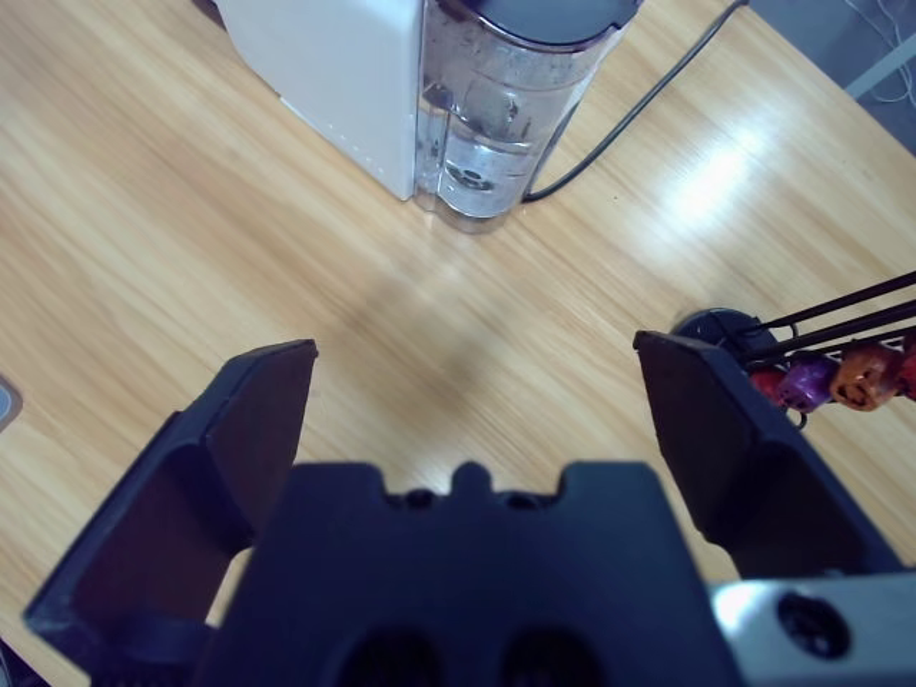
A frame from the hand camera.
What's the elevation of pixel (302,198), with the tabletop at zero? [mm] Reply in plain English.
It's 0 millimetres up.
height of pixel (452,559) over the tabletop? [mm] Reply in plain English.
It's 256 millimetres up.
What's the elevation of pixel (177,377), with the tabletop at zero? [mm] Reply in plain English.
Its height is 0 millimetres.
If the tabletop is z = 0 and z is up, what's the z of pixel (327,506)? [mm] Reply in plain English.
It's 247 millimetres up.
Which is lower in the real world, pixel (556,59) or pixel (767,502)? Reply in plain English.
It's pixel (556,59).
